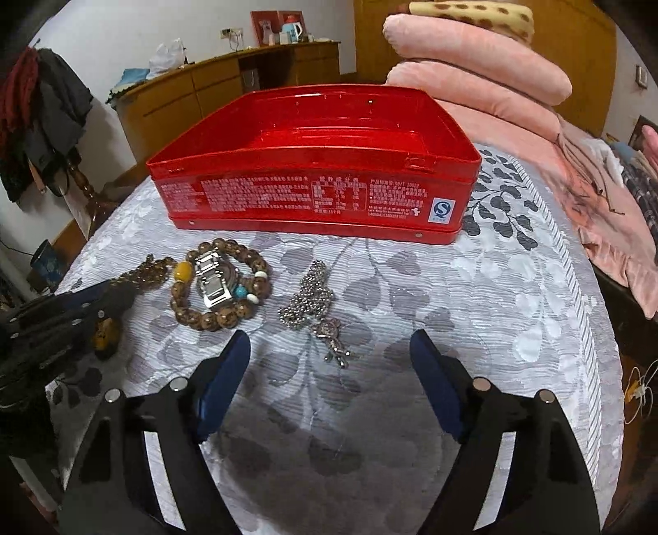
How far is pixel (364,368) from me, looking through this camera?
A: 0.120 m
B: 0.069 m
A: 0.120 m
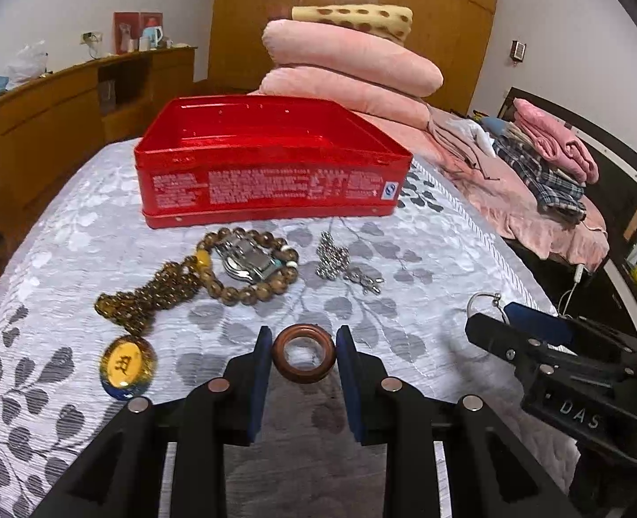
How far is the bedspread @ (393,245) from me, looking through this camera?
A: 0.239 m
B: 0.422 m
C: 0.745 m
A: 0.239 m
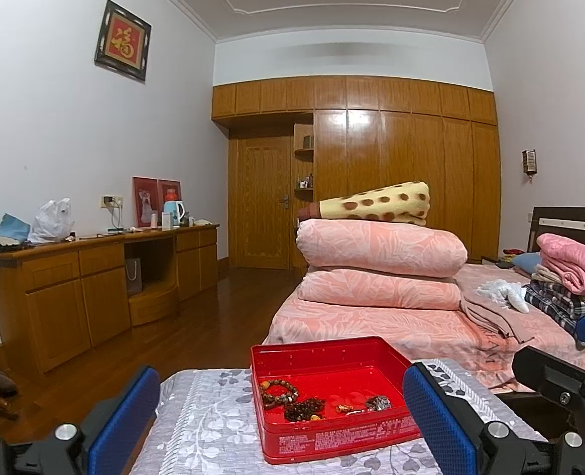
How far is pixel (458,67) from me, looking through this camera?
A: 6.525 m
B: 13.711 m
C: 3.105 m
C: 3.105 m
